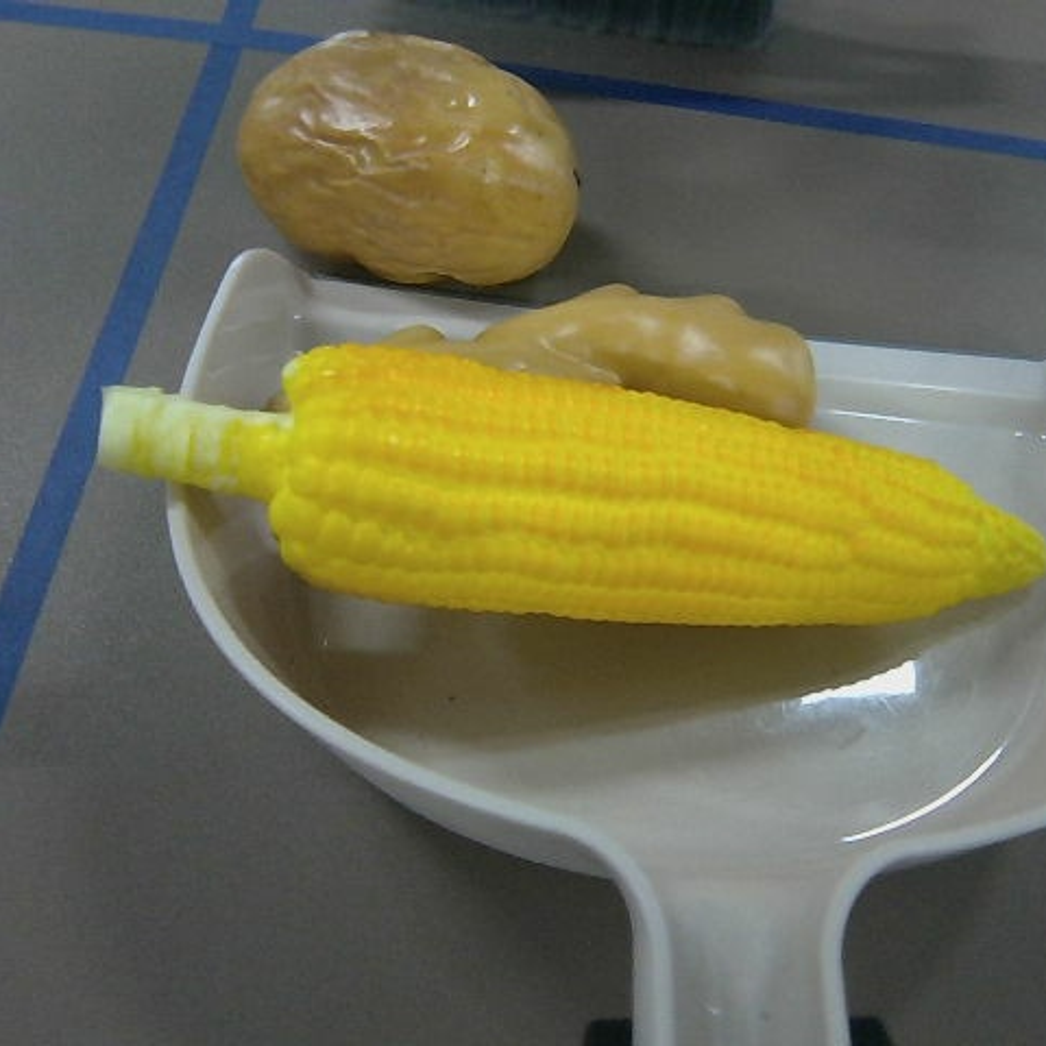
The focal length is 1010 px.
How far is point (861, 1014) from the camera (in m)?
0.216
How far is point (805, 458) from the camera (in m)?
0.215
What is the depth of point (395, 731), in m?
0.228
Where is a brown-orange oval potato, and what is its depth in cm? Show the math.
Position in the image: (395, 153)
Edges: (248, 102), (576, 214)
Apparent size = √((576 − 248)² + (214 − 102)²) = 347 px
Real size ≈ 8.8 cm
Distance = focal length × real size / apparent size = 1010 × 8.8 / 347 = 25.6 cm
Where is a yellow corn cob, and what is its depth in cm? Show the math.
Position in the image: (426, 478)
Edges: (558, 613), (590, 384)
Apparent size = √((590 − 558)² + (613 − 384)²) = 231 px
Real size ≈ 4.7 cm
Distance = focal length × real size / apparent size = 1010 × 4.7 / 231 = 20.5 cm
